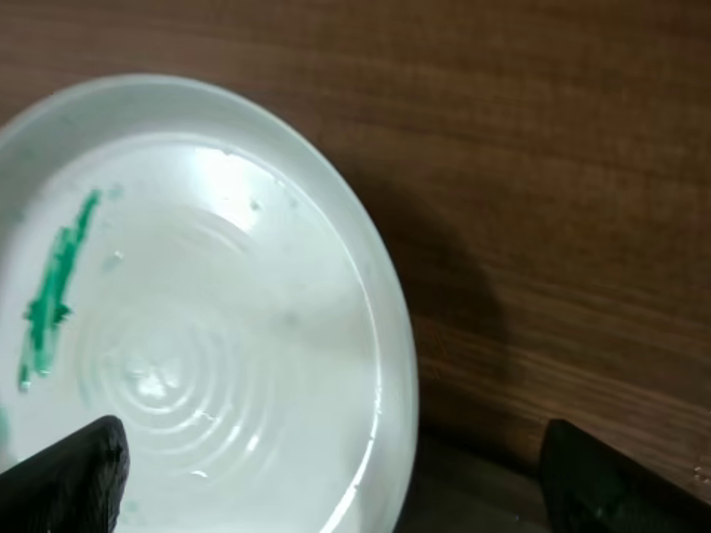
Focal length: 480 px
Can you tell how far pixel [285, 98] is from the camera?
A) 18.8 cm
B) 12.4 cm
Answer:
A)
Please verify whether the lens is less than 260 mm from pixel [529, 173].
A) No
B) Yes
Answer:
B)
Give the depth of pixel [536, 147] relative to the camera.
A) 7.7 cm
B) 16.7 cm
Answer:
B)
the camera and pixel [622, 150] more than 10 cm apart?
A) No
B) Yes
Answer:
B)
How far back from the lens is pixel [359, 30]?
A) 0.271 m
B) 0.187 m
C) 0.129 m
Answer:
B)
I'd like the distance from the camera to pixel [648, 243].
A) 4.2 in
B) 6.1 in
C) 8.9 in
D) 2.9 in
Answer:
B)
